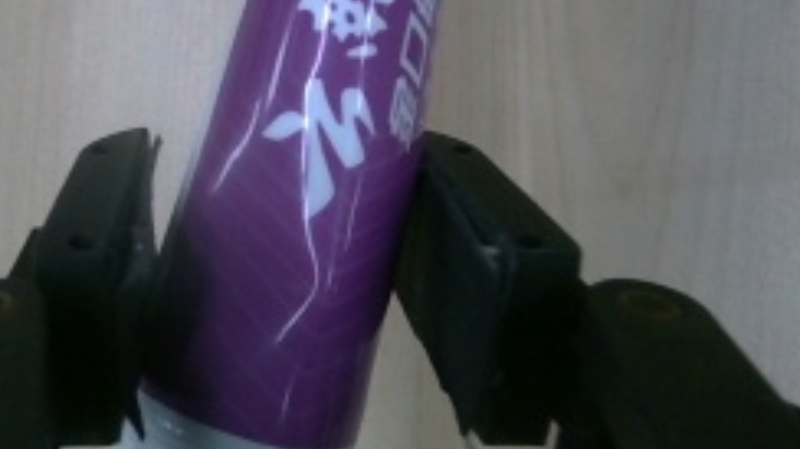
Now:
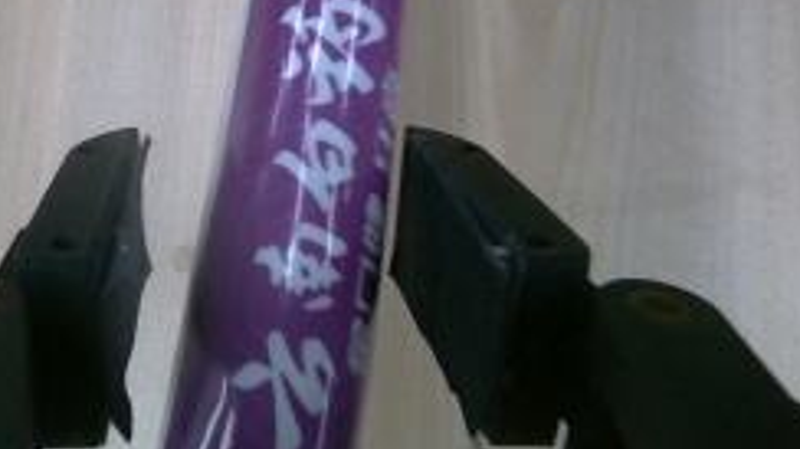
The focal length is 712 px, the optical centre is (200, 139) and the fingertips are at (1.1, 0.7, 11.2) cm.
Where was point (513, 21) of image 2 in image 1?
out of view
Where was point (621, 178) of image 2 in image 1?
[727, 142]
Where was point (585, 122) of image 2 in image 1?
[681, 78]
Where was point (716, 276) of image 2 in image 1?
out of view
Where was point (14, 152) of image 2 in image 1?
[32, 135]
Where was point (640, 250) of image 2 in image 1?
[751, 227]
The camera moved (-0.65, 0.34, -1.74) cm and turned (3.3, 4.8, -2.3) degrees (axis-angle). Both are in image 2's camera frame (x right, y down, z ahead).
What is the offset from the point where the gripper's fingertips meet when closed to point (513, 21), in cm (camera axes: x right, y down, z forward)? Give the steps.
In image 1: out of view, so can't triangulate
Depth ~ 16.9 cm
Right of the camera = (x - centre x) * depth / focal length = (513 - 200) * 16.9 / 712 = 7.4 cm
Down from the camera = (y - centre y) * depth / focal length = (21 - 139) * 16.9 / 712 = -2.8 cm
From the fingertips = (right, down, depth) - fingertips = (7.4, -2.8, 16.9) - (1.1, 0.7, 11.2) = (6.3, -3.5, 5.7) cm
Is that point where the fingertips would close? no
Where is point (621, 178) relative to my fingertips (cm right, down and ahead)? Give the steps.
In image 1: (727, 142)
Lens distortion: small
Corrected for the turn = (727, 142) rotated by (-3.3, -4.8, 2.3) degrees = (640, 201)
Parallax in y = 201 - 178 = 23 px
Pixels from centre = 201 - 139 = 62 px
Depth = (focal length * move down - pixels from centre * move ahead) / parallax = (712 * 0.34 - 62 * (-1.74)) / 23 = (242.08 - (-107.88)) / 23 = 349.96 / 23 = 15.2 cm
Right of the camera = (x - centre x) * depth / focal length = (621 - 200) * 15.2 / 712 = 9.0 cm
Down from the camera = (y - centre y) * depth / focal length = (178 - 139) * 15.2 / 712 = 0.8 cm
From the fingertips = (right, down, depth) - fingertips = (9.0, 0.8, 15.2) - (1.1, 0.7, 11.2) = (7.9, 0.1, 4.0) cm
Is that point where the fingertips would close? no
